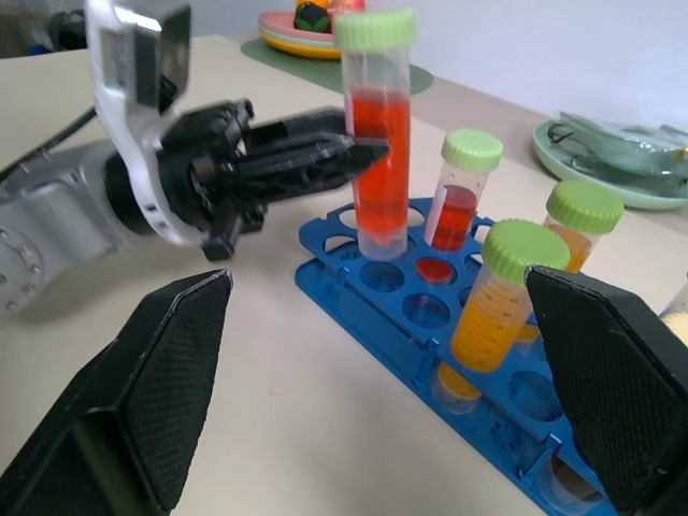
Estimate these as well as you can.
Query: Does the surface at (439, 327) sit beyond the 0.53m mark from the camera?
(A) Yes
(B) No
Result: (B) No
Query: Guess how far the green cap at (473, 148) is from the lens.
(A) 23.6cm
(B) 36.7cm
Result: (A) 23.6cm
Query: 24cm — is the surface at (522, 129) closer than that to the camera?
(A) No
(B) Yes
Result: (A) No
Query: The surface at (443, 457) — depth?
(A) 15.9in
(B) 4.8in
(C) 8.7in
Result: (C) 8.7in
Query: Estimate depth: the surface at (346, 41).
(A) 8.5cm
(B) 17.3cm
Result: (B) 17.3cm
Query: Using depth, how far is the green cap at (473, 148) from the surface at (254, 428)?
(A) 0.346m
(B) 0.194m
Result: (B) 0.194m
